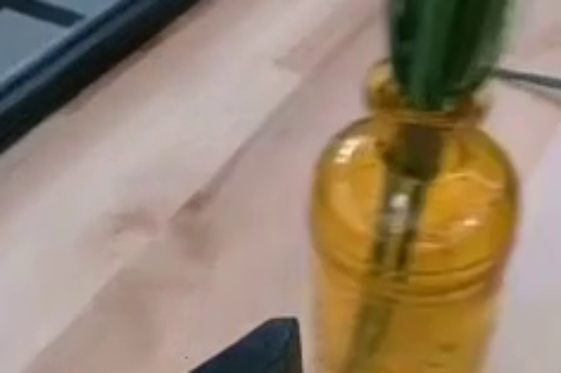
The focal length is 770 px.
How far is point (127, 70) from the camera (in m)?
0.415
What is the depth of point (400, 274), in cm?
21.8
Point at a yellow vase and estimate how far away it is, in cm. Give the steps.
Pixel: (417, 191)
Endpoints: (311, 231), (499, 274)
Span in the image = √((499 - 311)² + (274 - 231)²) = 193 px
Actual span ≈ 5.7 cm
Depth = focal length × actual span / span in the image = 770 × 5.7 / 193 = 22.7 cm
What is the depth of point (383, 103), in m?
0.197
